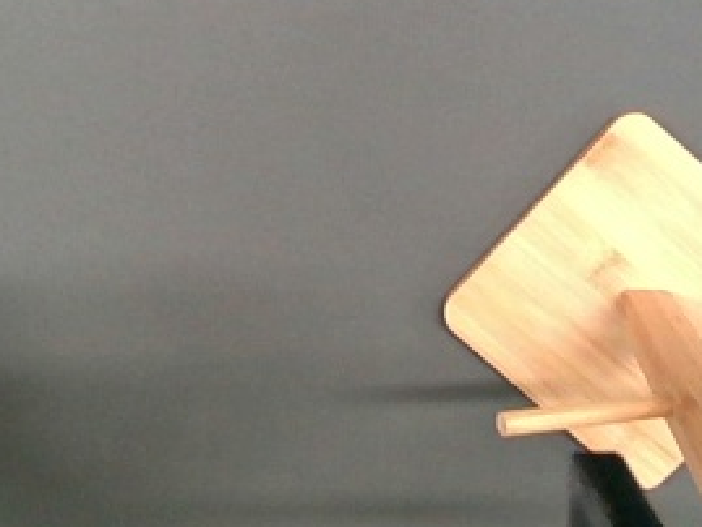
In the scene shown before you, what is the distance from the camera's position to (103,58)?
572 millimetres

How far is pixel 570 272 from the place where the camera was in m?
0.576

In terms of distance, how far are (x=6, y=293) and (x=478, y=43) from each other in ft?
1.045

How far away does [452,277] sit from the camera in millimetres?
590

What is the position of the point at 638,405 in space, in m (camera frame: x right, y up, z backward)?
(0.126, -0.061, -0.459)

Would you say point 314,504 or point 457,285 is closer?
point 457,285

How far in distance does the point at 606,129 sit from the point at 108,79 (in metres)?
0.285

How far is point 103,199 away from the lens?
59.3cm

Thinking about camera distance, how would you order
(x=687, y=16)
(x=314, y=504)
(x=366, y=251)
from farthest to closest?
1. (x=314, y=504)
2. (x=366, y=251)
3. (x=687, y=16)

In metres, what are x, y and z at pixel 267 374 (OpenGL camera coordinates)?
(-0.050, -0.064, -0.613)

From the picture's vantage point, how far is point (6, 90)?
1.907 ft

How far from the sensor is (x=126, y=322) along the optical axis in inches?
24.06

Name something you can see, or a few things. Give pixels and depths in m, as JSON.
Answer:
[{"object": "wooden peg rack", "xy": [622, 259], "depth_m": 0.571}]

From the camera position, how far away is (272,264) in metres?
0.596

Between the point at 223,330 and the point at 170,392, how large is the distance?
0.052 metres

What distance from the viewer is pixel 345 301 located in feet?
1.962

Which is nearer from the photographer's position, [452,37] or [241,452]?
[452,37]

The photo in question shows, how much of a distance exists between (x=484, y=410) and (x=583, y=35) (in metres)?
0.224
